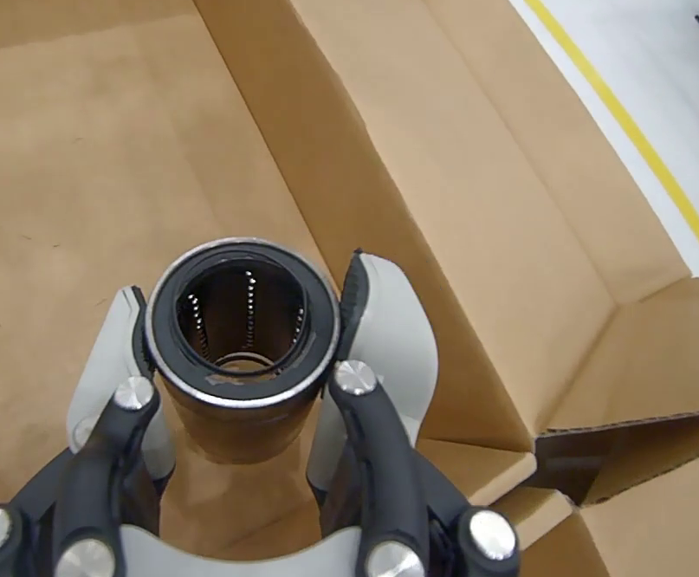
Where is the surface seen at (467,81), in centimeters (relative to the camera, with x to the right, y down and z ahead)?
(8.0, -14.4, 30.5)

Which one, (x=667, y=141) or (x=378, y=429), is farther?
(x=667, y=141)

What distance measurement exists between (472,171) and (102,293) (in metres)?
0.185

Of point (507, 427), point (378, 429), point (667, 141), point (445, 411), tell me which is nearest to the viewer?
point (378, 429)

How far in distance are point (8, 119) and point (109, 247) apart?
0.086 meters

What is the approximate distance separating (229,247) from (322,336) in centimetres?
3.6

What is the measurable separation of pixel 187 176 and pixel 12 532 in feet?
0.575

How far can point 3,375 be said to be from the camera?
143mm

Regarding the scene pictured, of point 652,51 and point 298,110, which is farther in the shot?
point 652,51

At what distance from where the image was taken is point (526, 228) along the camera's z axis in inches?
9.00

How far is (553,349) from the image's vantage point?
0.182 m

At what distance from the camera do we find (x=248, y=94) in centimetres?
22.0

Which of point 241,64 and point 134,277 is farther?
point 241,64

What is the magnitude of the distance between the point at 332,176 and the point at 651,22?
2621 millimetres

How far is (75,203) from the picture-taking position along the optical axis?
0.174 meters

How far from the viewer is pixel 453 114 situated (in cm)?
23.7

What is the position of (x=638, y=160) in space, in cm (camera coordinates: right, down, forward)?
(97.8, -43.6, 157.3)

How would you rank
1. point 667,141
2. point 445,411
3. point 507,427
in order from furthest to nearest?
point 667,141
point 445,411
point 507,427

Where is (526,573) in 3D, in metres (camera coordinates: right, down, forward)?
(0.073, 0.118, 0.182)

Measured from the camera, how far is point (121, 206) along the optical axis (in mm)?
182

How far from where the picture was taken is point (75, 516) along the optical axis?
0.187 feet

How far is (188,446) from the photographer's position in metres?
0.165

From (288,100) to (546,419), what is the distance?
17.2 cm
